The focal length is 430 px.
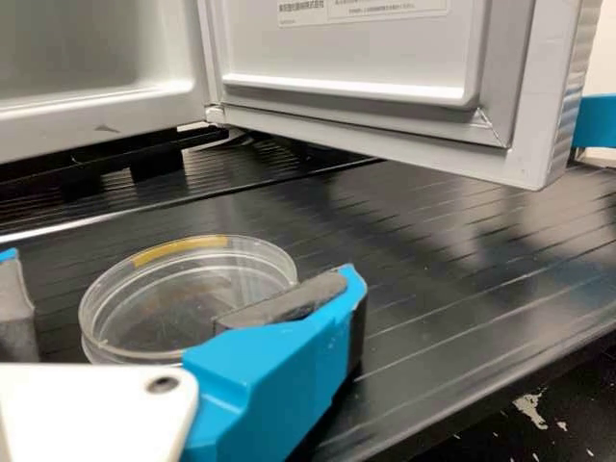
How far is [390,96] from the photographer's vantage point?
25.7 cm

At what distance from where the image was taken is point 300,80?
1.064 ft

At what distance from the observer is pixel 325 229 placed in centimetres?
27.9

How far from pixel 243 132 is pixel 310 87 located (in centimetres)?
18.5

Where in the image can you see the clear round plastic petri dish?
[189,294]

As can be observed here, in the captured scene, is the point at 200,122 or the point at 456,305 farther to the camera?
the point at 200,122

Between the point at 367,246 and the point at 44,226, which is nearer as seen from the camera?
the point at 367,246

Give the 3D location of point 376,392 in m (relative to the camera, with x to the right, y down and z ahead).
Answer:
(0.026, 0.059, 0.155)

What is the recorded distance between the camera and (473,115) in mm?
229

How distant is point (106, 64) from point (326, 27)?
32.8 cm

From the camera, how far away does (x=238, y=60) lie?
383 millimetres

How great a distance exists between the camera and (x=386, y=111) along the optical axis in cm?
26.9

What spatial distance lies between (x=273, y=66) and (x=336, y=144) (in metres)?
0.088

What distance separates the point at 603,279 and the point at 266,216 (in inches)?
7.84

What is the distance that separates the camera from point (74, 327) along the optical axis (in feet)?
0.646

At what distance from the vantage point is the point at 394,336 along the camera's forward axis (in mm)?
182

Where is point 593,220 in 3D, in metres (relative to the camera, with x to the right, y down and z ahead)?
(0.181, -0.004, 0.273)

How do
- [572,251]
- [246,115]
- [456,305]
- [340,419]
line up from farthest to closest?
[246,115] > [572,251] > [456,305] > [340,419]
